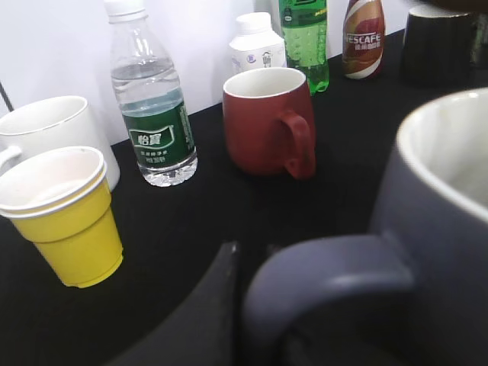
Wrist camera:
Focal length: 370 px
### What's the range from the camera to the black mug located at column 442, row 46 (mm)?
I'd estimate 448 millimeters.

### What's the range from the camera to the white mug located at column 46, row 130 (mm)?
I'd estimate 313 millimeters.

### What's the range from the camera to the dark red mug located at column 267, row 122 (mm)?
I'd estimate 322 millimeters.

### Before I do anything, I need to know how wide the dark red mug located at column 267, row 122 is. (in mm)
I'd estimate 83 millimeters.

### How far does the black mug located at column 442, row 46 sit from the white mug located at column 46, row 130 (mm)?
Around 436 millimeters.

